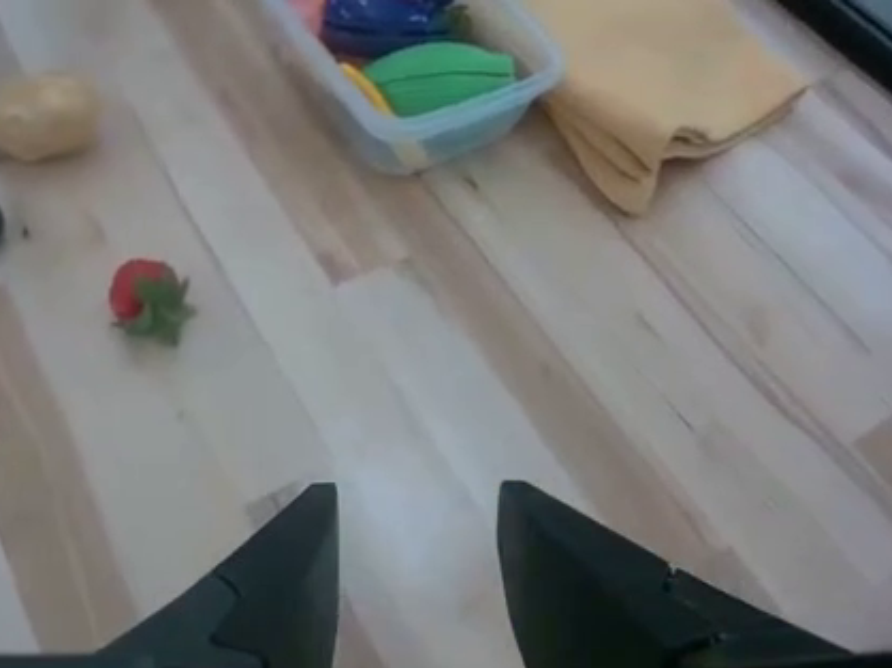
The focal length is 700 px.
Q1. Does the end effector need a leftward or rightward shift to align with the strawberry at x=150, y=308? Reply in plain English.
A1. In the photo, the strawberry at x=150, y=308 is found to the left of the gripper.

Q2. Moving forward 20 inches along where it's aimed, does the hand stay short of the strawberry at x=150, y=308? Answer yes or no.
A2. no

